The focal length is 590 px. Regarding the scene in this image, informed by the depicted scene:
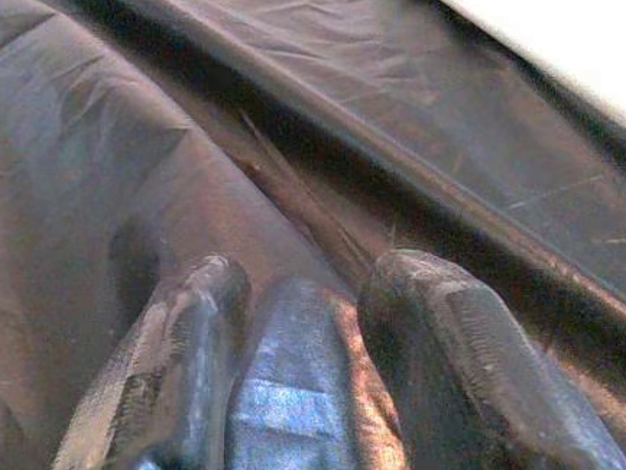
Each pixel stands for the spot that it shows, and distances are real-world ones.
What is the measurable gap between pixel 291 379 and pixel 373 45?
257 mm

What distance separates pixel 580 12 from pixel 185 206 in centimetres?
22.7

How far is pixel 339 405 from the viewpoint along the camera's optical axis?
0.105 m

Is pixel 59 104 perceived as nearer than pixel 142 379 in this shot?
No

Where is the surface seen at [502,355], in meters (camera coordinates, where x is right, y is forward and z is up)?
(0.020, 0.065, -0.013)

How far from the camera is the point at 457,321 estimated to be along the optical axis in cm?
7.0

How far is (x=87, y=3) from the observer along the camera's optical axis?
0.277 m

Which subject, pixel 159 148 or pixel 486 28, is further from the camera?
pixel 486 28

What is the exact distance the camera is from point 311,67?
28.8 cm

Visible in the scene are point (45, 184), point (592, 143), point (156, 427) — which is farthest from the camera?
point (592, 143)

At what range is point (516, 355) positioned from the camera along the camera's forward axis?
65 mm

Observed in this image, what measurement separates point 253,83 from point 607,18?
16.9 centimetres

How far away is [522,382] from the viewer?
6.2 centimetres

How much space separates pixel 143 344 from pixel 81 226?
0.116 metres

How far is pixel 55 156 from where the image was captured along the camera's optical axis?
0.194 meters

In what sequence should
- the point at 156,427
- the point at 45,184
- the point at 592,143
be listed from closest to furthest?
the point at 156,427, the point at 45,184, the point at 592,143

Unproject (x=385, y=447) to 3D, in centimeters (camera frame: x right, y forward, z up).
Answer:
(1.4, 11.5, -4.2)

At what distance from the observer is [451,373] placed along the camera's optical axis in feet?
0.215

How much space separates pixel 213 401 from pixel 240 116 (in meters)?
0.185

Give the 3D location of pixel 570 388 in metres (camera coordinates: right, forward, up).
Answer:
(0.028, 0.064, -0.017)

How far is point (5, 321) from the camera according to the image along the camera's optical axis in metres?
0.148

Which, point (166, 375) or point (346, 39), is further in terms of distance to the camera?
point (346, 39)

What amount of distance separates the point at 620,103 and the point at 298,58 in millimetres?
147
